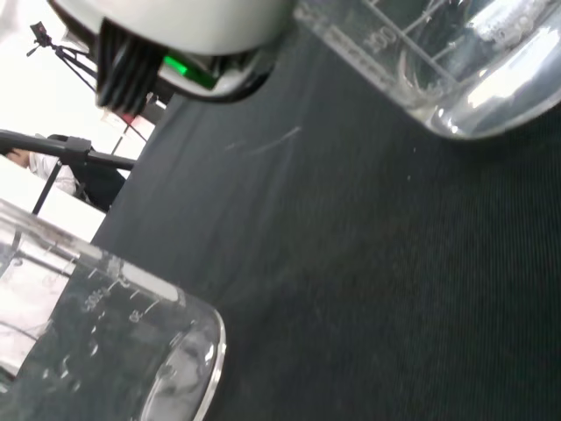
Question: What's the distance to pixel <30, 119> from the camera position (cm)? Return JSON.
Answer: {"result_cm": 383.4}

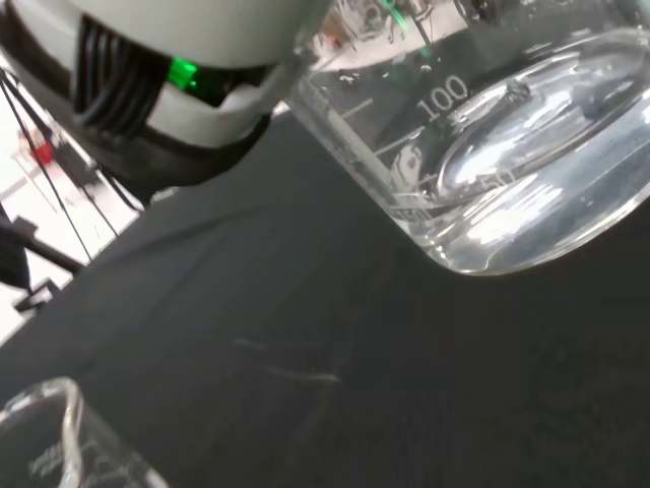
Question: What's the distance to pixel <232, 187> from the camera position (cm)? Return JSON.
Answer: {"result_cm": 70.0}

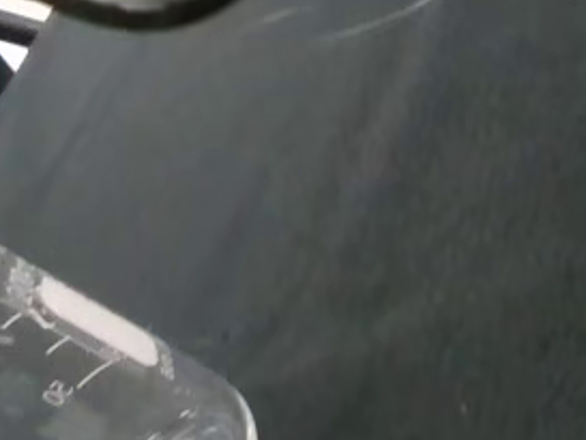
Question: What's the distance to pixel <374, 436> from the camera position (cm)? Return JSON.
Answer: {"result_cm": 18.4}

